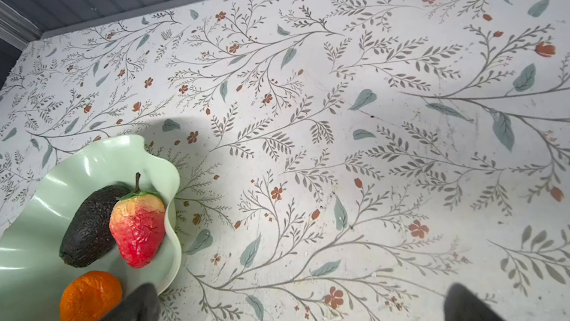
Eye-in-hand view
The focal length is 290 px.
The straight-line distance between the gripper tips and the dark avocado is 31.0 cm.
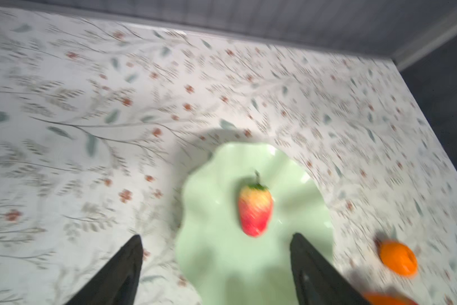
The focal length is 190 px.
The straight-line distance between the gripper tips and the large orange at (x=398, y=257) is 41.4 cm.
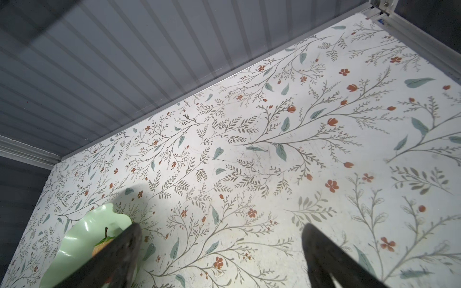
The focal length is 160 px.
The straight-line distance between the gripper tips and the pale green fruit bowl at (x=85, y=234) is 41.7 cm.
